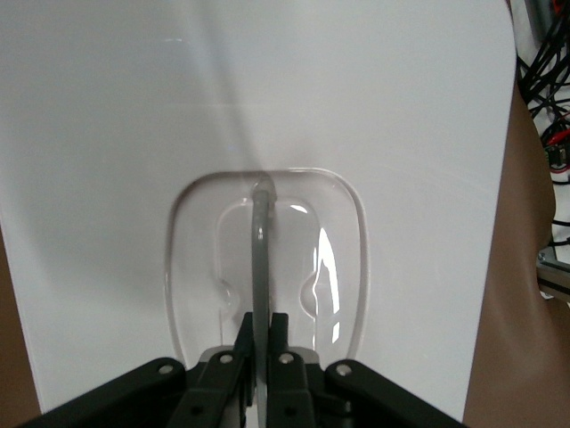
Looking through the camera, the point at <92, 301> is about 19.7 centimeters away.
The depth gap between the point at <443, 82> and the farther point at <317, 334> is 3.6 centimeters.
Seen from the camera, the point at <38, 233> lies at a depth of 18.1 centimeters.
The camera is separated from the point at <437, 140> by 18.8 centimeters.
